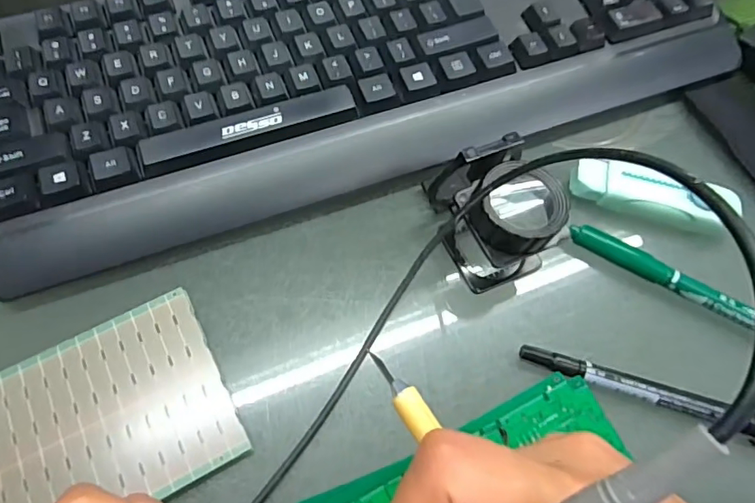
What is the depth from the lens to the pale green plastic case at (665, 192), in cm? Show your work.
Edges: (570, 175), (743, 214)
True size across the view ≈ 9.4 cm
Apparent size = √((743 - 570)² + (214 - 175)²) = 177 px
Focal length ≈ 510 px
Distance = focal length · true size / apparent size = 510 · 9.4 / 177 = 27.1 cm
